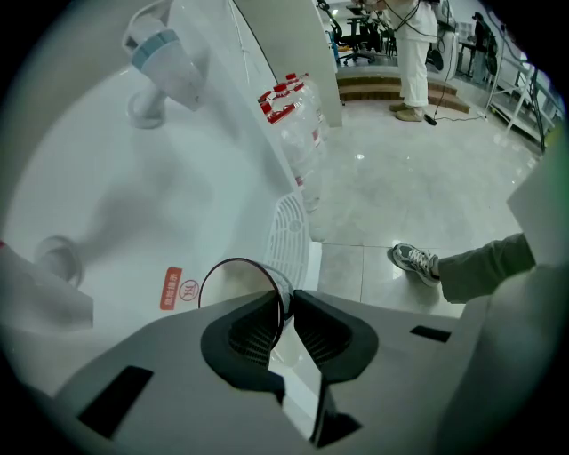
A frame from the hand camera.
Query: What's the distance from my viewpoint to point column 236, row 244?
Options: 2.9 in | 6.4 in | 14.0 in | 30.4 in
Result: 6.4 in
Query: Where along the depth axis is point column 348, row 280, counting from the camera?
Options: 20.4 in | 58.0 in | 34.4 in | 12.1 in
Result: 20.4 in
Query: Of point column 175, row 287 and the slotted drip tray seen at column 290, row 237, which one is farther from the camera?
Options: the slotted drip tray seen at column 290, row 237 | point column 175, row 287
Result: the slotted drip tray seen at column 290, row 237
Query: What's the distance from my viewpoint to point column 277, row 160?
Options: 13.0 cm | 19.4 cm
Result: 19.4 cm
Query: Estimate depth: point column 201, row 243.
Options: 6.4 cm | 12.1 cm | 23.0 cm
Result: 12.1 cm
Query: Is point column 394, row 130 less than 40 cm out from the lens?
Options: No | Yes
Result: No
